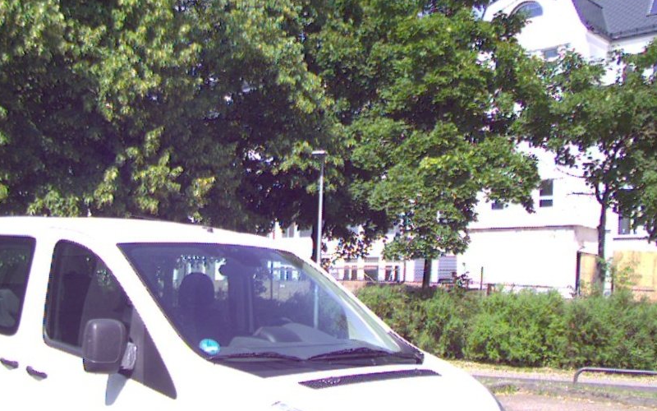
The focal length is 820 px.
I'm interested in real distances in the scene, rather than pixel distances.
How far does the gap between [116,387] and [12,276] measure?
4.15 ft

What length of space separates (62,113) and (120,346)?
30.8 feet

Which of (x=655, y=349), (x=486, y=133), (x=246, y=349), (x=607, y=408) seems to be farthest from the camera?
(x=486, y=133)

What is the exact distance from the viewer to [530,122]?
2031 cm

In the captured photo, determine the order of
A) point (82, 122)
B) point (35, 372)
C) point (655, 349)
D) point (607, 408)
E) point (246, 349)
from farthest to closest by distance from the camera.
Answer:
point (655, 349)
point (82, 122)
point (607, 408)
point (35, 372)
point (246, 349)

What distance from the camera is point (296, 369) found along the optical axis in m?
3.71

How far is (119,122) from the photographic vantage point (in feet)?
42.7

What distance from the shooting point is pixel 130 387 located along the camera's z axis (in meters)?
3.71

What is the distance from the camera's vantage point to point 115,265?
3964mm

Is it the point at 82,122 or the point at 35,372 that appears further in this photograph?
the point at 82,122

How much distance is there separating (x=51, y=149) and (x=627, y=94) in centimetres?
1171

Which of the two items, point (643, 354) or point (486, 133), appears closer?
point (643, 354)

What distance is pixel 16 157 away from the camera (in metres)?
11.9

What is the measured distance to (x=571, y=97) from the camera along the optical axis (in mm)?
18511

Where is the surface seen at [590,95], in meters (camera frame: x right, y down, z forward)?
(5.22, -2.09, 18.14)

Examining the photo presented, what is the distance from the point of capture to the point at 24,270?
458 centimetres

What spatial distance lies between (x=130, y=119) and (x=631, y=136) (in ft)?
37.2

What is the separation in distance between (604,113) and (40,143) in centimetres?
1108

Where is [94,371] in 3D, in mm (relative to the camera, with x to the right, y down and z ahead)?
(-1119, 757, 3727)

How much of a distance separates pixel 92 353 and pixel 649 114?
1803 cm

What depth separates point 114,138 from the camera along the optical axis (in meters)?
14.2

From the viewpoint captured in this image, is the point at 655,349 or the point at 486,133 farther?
the point at 486,133

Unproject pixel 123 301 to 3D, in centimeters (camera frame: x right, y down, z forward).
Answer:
(-103, 46, 398)
